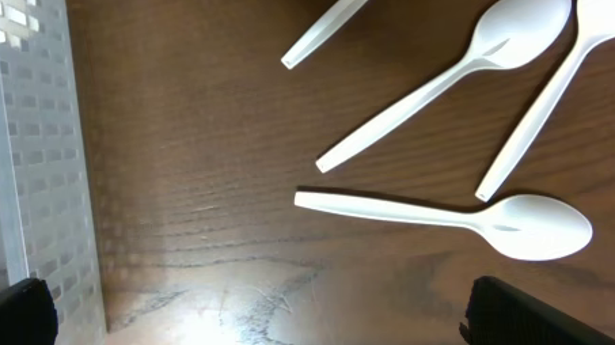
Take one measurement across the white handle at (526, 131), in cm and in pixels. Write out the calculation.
Actual span ≈ 10.1 cm
Opposite edges: (480, 199), (585, 45)
Span in the image = √((585 - 480)² + (199 - 45)²) = 186 px
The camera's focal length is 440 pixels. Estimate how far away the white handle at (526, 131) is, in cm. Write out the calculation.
Depth = focal length × actual span / span in the image = 440 × 10.1 / 186 = 23.9 cm
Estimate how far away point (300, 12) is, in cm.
25.4
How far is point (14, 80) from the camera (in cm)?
19.3
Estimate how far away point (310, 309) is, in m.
0.26
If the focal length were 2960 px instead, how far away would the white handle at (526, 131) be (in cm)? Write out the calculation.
Depth = focal length × actual span / span in the image = 2960 × 10.1 / 186 = 160.7 cm
